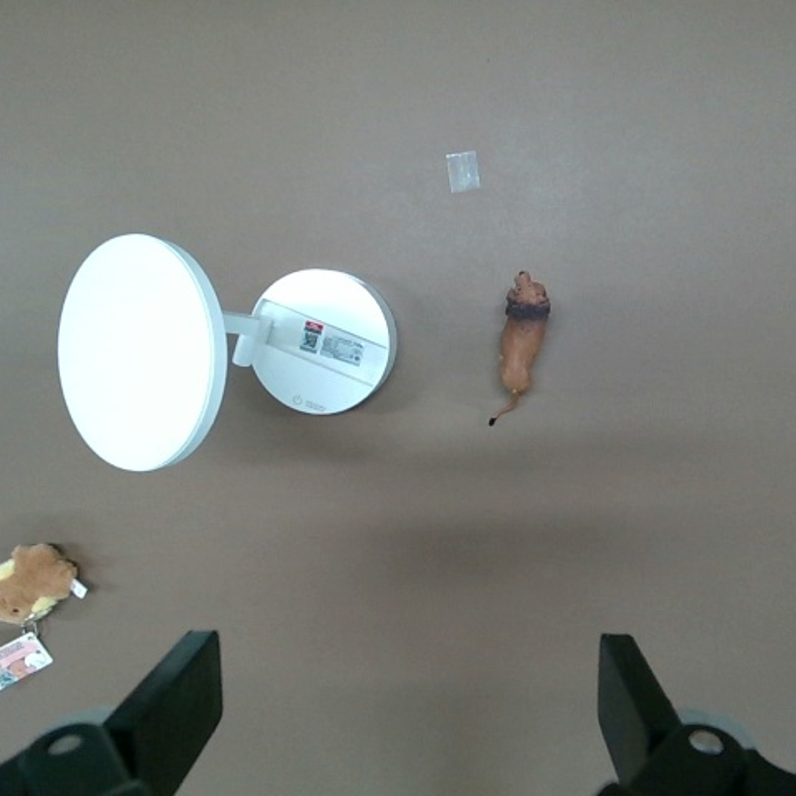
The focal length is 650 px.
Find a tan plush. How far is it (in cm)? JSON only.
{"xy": [22, 589], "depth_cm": 56.6}
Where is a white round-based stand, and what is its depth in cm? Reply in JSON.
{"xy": [143, 330], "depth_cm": 31.1}
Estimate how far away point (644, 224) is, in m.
0.51
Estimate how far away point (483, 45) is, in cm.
50.0
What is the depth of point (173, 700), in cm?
12.4
